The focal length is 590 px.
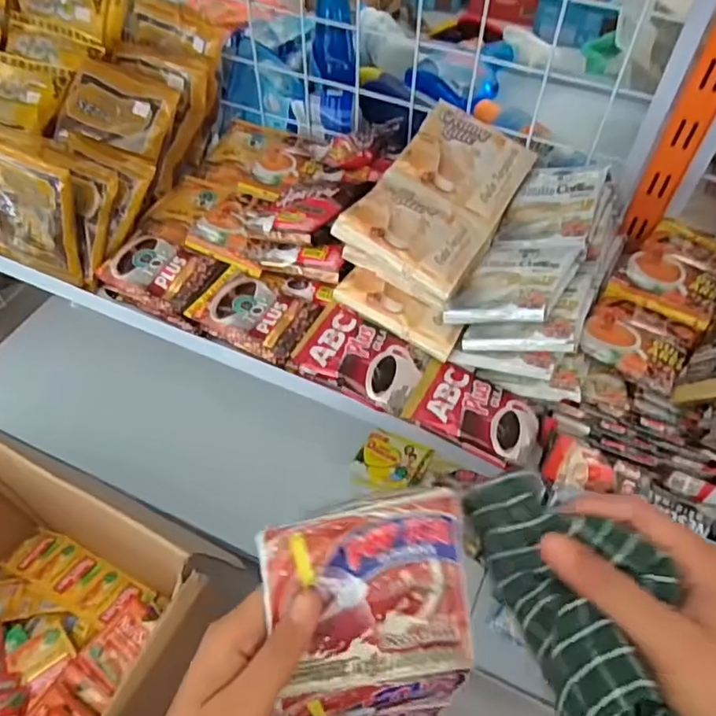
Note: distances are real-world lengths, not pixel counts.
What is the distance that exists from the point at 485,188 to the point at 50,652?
2.441 ft

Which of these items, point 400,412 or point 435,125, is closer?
point 400,412

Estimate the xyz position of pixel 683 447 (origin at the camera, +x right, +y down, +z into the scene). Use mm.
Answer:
(242, 66, 436)

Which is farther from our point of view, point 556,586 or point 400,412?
point 400,412

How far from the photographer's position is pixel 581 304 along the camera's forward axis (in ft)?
1.522

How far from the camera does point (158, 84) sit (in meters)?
0.621

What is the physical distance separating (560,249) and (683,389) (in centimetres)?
14.8

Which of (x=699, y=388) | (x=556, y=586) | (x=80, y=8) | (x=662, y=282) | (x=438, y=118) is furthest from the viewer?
(x=80, y=8)

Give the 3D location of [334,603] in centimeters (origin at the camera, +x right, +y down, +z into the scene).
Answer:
(-1.1, 11.6, 27.9)

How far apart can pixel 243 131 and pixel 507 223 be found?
0.341m

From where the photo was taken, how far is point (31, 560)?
845 millimetres

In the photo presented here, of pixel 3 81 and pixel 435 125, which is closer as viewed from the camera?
pixel 435 125

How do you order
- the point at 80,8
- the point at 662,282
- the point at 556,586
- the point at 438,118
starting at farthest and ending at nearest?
the point at 80,8 > the point at 438,118 > the point at 662,282 > the point at 556,586

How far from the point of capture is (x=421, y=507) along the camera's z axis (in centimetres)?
29.3

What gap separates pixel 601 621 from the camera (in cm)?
24.6

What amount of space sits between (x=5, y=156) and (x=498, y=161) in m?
0.441

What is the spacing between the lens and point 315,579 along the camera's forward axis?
10.93 inches

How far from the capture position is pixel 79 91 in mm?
615

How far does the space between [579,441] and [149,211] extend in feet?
1.547

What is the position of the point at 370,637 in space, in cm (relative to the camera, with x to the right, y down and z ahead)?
(0.6, 13.5, 28.4)

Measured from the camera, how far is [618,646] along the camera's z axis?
0.781 feet

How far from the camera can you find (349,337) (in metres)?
0.495

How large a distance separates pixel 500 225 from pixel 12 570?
813 millimetres
